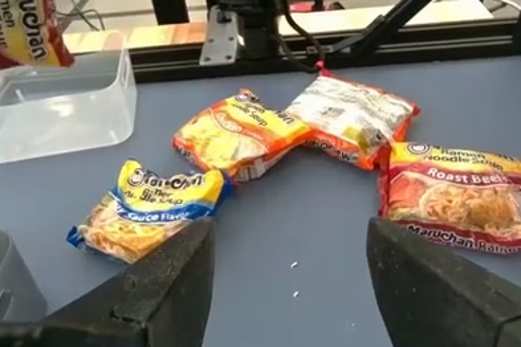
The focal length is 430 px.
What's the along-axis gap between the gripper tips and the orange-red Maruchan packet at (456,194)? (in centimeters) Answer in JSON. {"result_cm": 22.9}
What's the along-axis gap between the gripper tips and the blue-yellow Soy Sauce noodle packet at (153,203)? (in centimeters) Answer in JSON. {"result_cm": 25.6}
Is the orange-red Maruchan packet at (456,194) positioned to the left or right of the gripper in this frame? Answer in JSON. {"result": "right"}
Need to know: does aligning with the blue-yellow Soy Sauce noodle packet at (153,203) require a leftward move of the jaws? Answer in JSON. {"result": true}
